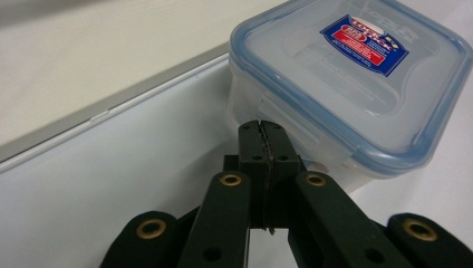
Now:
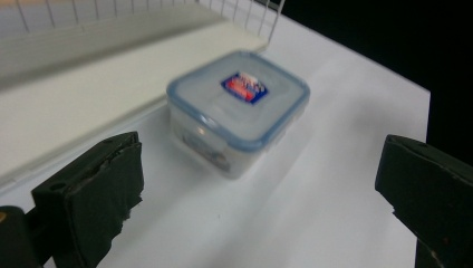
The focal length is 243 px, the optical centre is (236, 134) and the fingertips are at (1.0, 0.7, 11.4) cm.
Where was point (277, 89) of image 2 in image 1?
[419, 49]
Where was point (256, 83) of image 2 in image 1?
[381, 34]
